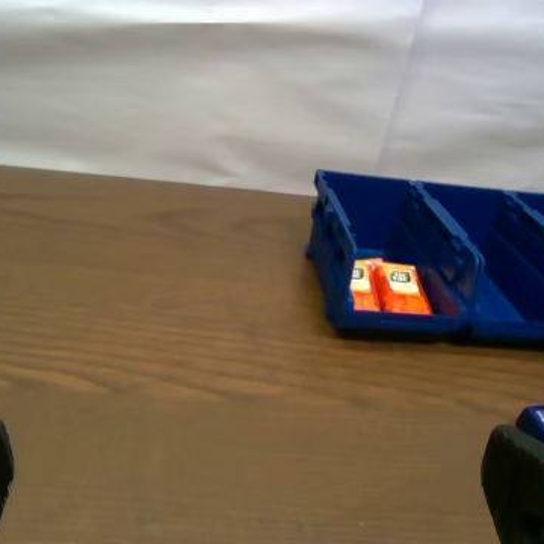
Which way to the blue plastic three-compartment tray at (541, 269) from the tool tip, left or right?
Right.
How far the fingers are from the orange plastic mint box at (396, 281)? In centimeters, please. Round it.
34 cm.
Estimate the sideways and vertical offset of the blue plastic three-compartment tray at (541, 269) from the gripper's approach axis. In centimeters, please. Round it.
Right by 25 cm, down by 11 cm.
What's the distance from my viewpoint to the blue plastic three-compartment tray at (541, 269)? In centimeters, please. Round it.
42 cm.
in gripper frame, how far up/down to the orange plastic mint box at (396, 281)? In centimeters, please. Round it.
Down by 11 cm.
